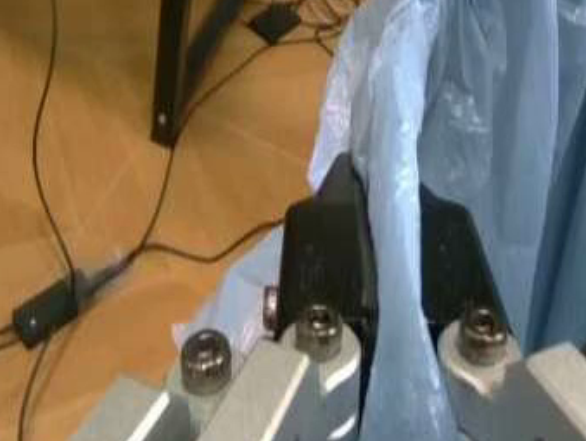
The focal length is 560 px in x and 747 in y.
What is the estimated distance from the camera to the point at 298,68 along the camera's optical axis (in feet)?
5.176

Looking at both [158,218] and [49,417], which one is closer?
[49,417]

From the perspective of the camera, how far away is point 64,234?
1097 mm

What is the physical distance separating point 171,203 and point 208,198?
79 millimetres

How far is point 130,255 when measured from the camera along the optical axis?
110.3 centimetres

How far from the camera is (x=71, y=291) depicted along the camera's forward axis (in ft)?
3.274

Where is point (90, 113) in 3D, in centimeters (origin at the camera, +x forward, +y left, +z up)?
(129.1, 45.6, 18.4)

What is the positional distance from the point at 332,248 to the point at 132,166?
1.176 meters

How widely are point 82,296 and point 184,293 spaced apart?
0.181 meters

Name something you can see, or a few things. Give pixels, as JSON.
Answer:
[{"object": "light-blue bag", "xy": [554, 80]}]

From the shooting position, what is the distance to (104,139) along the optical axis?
4.132ft

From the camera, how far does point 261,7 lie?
170.3 centimetres

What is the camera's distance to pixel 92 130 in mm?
1265

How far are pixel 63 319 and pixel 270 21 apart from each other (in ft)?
3.101

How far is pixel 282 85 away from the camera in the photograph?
4.983 feet

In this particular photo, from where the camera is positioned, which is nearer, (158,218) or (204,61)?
(158,218)

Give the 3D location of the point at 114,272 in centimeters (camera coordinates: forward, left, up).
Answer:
(106.4, 32.7, -7.2)
